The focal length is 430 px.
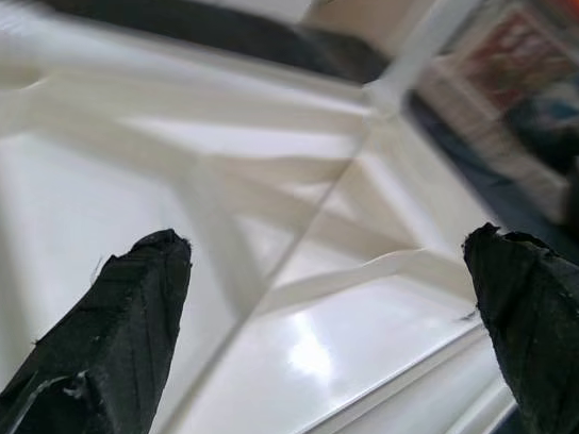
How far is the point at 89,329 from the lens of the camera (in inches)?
2.56

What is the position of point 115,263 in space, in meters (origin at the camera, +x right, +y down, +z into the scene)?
(-0.033, 0.009, 0.082)

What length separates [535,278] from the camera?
78 mm

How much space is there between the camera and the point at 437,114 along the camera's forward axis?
2.635ft

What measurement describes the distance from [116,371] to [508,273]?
2.93 inches

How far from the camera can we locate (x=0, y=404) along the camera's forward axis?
0.06m

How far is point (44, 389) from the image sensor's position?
5.6 centimetres

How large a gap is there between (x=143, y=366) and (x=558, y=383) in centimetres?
6.9

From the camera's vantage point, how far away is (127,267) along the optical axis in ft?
0.26

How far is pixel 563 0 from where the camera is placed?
36.09 inches

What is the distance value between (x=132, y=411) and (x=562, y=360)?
70 mm

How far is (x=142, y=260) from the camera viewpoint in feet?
0.27

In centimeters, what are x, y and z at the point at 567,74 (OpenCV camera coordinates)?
(60.5, -30.9, 92.4)

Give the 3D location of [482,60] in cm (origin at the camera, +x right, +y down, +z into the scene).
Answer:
(45.1, -36.7, 99.4)

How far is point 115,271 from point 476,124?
3.473ft

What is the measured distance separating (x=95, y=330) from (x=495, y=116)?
3.543 feet

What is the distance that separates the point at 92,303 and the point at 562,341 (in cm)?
7.6

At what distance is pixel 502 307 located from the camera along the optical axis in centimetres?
8.8
